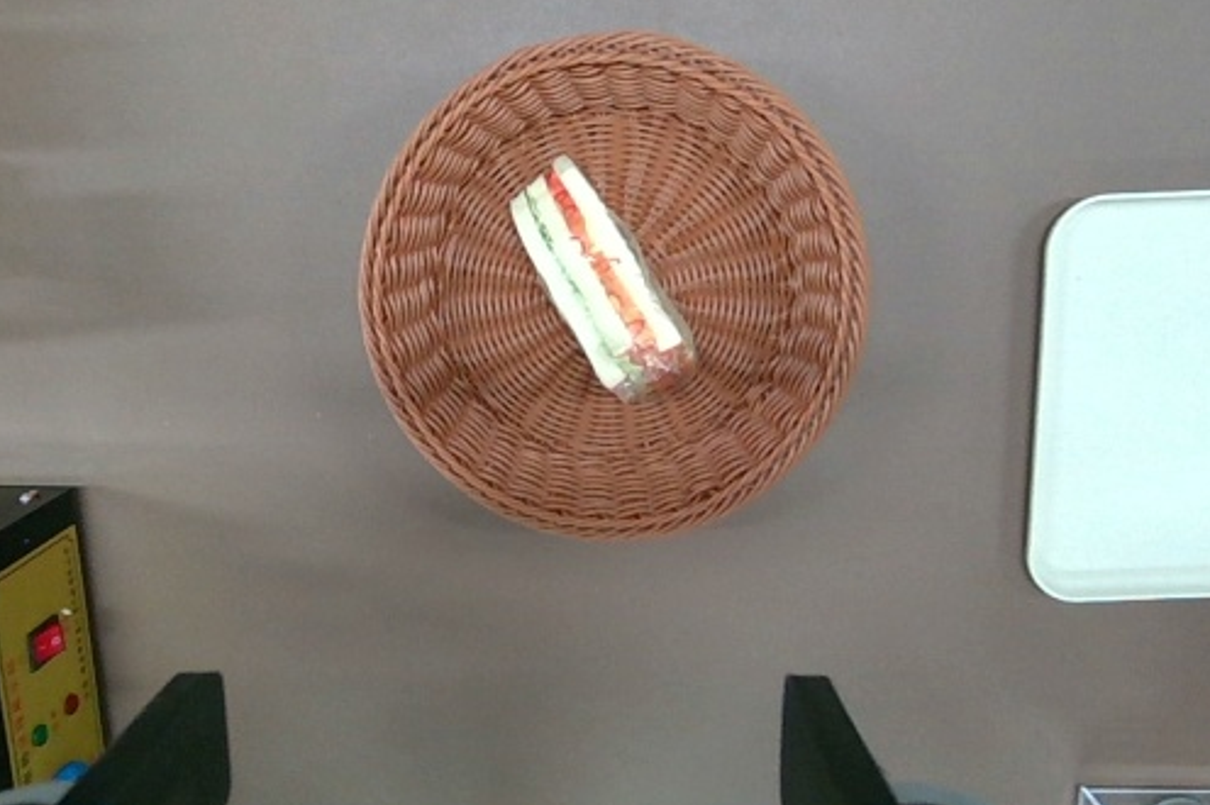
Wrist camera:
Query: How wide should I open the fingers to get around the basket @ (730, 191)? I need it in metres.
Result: ~0.292 m
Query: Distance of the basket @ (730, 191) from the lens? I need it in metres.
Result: ~0.572 m
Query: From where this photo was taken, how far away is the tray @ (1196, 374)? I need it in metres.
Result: ~0.596 m
